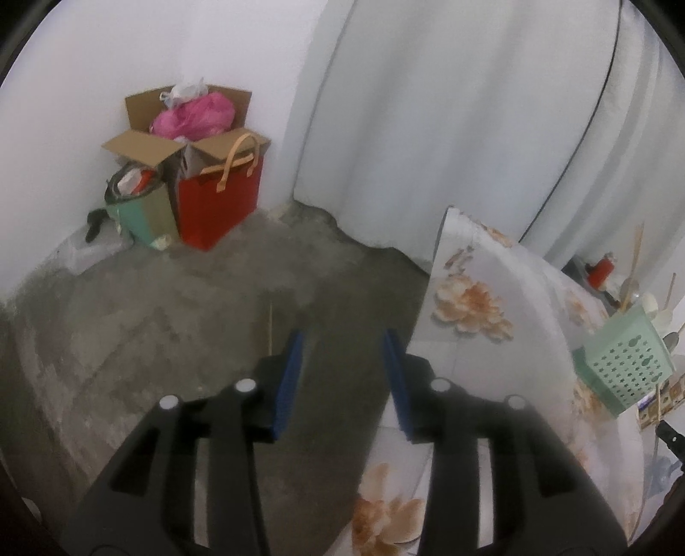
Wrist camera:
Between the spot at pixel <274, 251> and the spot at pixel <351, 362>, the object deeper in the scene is the spot at pixel <274, 251>.
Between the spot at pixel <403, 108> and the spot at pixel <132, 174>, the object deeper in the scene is the spot at pixel <403, 108>.
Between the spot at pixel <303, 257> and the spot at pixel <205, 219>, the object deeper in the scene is the spot at pixel <303, 257>.
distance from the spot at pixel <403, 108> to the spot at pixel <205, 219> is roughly 0.77 metres
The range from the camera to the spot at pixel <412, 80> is 0.71 metres.
